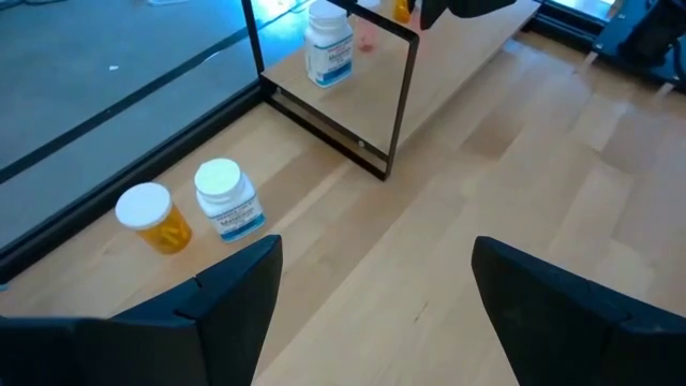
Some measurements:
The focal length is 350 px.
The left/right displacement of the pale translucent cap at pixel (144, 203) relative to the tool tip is 0.186 m to the left.
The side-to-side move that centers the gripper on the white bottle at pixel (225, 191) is 0.112 m to the left.
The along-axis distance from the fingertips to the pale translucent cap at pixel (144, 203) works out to 0.182 m.
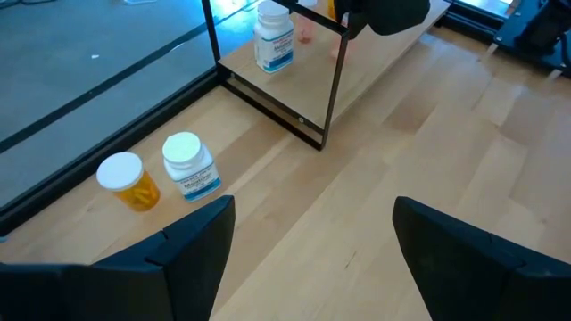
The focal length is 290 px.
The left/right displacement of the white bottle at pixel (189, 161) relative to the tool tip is 0.111 m to the left.
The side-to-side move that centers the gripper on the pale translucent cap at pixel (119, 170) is 0.186 m to the left.
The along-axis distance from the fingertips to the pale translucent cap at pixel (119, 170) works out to 0.180 m.
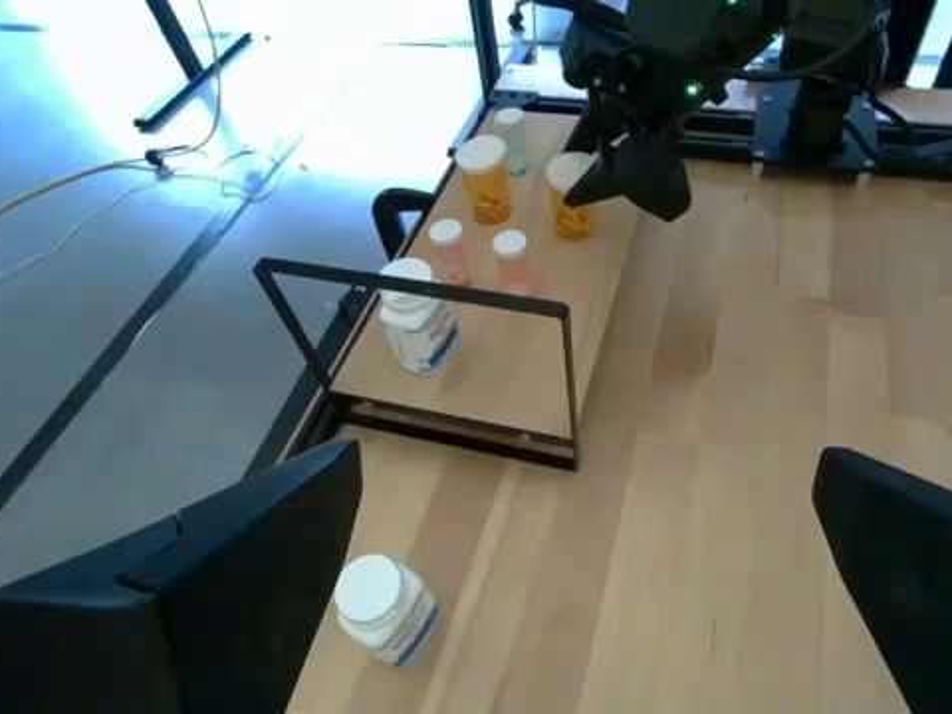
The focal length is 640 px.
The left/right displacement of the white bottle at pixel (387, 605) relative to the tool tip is 0.092 m to the left.
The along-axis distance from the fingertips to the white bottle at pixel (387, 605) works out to 0.194 m.
